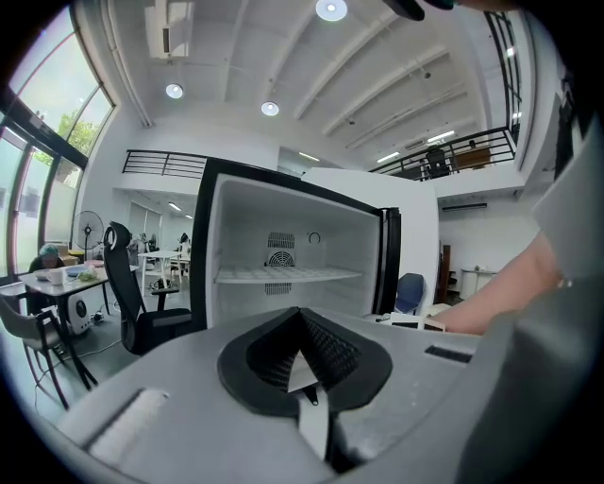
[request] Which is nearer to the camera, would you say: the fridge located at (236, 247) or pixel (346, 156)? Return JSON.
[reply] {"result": "fridge located at (236, 247)"}
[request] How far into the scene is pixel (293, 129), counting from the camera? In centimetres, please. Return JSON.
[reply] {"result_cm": 451.8}
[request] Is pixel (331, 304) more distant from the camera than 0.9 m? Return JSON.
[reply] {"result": false}
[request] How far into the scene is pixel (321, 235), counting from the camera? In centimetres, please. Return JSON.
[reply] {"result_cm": 51.2}
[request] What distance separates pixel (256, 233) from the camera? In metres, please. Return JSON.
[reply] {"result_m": 0.402}
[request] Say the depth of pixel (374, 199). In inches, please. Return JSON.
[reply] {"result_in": 90.5}
